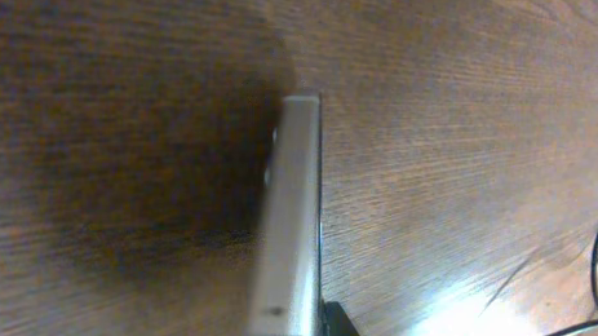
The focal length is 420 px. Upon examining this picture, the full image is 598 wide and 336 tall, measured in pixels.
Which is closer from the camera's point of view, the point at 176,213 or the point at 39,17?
the point at 39,17

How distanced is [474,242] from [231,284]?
138 millimetres

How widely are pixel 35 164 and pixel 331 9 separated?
62 millimetres

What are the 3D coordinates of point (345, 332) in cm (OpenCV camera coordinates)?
(0.8, 3.0, 7.5)

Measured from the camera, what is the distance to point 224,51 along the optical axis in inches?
3.04

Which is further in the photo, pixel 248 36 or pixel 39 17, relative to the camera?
pixel 248 36

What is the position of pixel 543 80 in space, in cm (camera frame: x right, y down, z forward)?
(10.1, -3.6, 17.0)

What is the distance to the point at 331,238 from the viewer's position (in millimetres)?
123

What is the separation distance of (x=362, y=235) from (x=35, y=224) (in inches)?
3.60

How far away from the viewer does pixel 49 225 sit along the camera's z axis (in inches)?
2.80

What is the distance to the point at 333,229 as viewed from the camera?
0.402 feet

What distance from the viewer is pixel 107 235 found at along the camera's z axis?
79 millimetres

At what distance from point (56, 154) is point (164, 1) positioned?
0.03m

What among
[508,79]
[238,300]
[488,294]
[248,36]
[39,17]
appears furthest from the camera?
[488,294]

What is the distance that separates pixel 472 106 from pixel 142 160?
11.1 centimetres

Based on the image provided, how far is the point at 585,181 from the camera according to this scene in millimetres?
287

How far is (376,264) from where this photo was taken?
0.485 ft

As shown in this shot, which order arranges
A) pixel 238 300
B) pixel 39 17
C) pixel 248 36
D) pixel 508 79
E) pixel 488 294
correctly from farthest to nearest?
pixel 488 294 > pixel 508 79 > pixel 238 300 > pixel 248 36 > pixel 39 17

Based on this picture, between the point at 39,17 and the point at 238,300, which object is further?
the point at 238,300

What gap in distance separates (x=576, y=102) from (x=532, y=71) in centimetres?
6.8

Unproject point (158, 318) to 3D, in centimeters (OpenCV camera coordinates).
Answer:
(-3.2, 3.4, 9.5)

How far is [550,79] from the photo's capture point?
17.4 cm

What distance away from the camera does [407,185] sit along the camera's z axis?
13.8cm
